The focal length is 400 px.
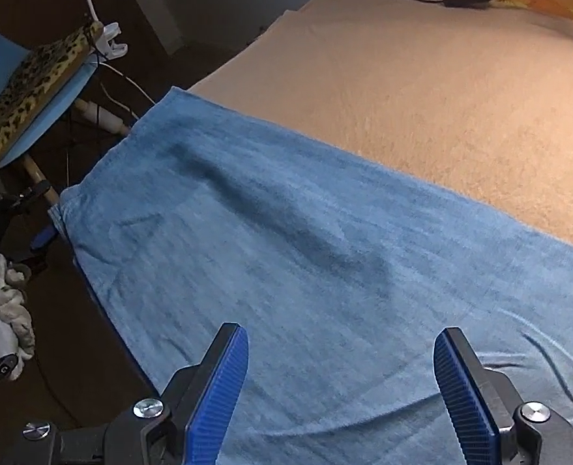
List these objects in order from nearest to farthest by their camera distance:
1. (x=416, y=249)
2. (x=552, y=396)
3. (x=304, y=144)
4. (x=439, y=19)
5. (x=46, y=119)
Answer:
(x=552, y=396)
(x=416, y=249)
(x=304, y=144)
(x=439, y=19)
(x=46, y=119)

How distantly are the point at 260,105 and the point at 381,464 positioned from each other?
0.365 metres

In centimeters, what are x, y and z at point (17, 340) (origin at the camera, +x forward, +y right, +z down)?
(33.9, -28.4, 11.3)

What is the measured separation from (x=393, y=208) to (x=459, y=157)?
75 millimetres

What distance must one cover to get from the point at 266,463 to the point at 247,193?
8.15 inches

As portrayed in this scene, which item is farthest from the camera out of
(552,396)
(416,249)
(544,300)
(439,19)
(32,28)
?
(32,28)

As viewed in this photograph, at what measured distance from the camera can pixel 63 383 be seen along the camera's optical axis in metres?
0.862

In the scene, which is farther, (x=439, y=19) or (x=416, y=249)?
(x=439, y=19)

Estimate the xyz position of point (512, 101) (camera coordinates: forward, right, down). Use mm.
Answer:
(293, 193, -114)

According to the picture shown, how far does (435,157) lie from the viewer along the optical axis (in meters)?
0.291

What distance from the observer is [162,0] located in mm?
1407

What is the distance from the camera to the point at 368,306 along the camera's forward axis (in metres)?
0.232

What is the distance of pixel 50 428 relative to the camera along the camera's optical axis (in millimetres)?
70

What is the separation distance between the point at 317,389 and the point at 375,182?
0.152 metres

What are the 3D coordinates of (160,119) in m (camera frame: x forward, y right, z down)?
(0.471, -0.161, -0.139)

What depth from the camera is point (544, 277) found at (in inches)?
7.71

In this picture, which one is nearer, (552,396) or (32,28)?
(552,396)

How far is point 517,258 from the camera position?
20.9 cm

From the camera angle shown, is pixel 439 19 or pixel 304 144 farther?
pixel 439 19

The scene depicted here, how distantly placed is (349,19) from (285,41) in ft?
0.295

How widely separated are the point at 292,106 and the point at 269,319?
0.773 feet

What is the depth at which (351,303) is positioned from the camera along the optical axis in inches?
9.39

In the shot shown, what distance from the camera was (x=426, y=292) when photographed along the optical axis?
0.727 feet
